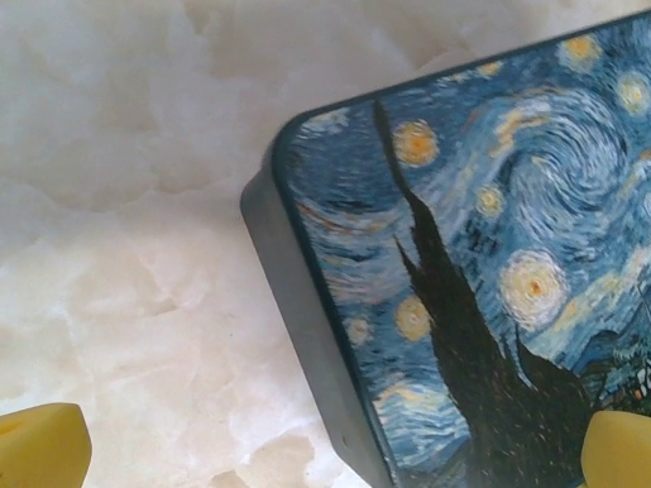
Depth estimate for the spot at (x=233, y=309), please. Approximately 19.1 cm.
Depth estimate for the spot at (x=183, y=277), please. Approximately 18.7 cm.
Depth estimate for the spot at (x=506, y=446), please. Approximately 13.8 cm.
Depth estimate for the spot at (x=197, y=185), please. Approximately 19.1 cm.
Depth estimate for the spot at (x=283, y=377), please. Approximately 19.5 cm.
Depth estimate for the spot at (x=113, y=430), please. Approximately 17.5 cm.
